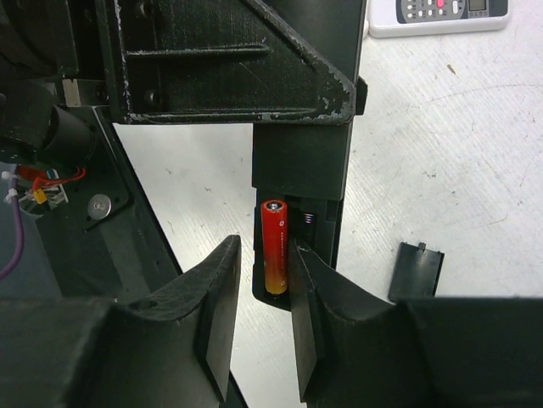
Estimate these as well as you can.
distance left right from fingers to the white remote at (393,17)? (Unit: cm) Answer in JSON. Use signs: + is right. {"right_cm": 13.0}
How far is it from the fingertips to the orange-red battery at (274,212)? (Unit: cm) Answer in JSON. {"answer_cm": 2.6}
Depth reading at the white remote at (393,17)? (Unit: cm) Answer in JSON. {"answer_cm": 34.1}
